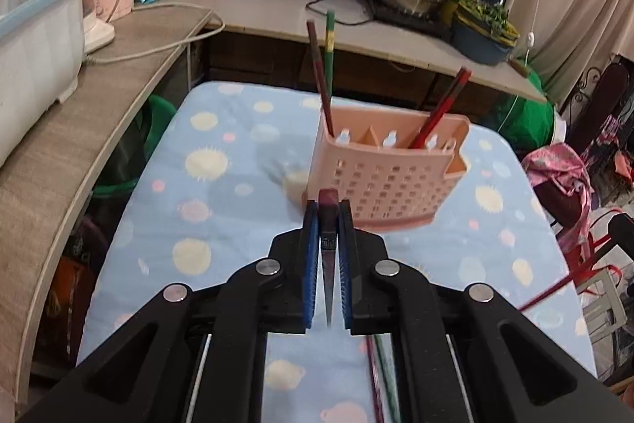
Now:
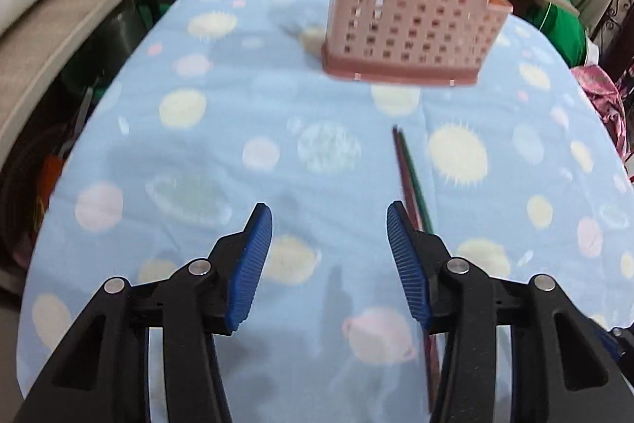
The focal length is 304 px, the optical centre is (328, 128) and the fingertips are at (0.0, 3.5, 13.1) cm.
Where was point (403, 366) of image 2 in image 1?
out of view
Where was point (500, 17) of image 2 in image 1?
[455, 179]
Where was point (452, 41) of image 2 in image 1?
[412, 202]
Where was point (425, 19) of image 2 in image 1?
[390, 193]
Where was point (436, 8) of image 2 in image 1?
[399, 185]
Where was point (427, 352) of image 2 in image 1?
out of view
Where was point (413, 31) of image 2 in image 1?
[379, 200]
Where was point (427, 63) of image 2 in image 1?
[390, 217]
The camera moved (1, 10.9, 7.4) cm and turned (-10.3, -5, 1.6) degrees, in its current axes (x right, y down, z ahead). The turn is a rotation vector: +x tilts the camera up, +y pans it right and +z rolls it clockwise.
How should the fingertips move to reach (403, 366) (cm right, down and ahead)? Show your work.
In image 1: out of view, so can't triangulate
Depth by eye ≈ 14.7 cm
Right of the camera ≈ 4.9 cm
Down from the camera ≈ 15.3 cm
From the fingertips = (right, down, depth) - fingertips = (4.9, 15.3, 14.7) - (0.0, 3.5, 13.1) = (4.9, 11.8, 1.6) cm
Between the fingers? no
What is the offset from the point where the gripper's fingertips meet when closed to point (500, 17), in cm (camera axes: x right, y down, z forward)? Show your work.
In image 1: (455, 179)
Lens distortion: too large to triangulate
Depth by eye ≈ 25.9 cm
Right of the camera ≈ 17.6 cm
Down from the camera ≈ -11.3 cm
From the fingertips = (right, down, depth) - fingertips = (17.6, -11.3, 25.9) - (0.0, 3.5, 13.1) = (17.6, -14.8, 12.8) cm
Between the fingers? no
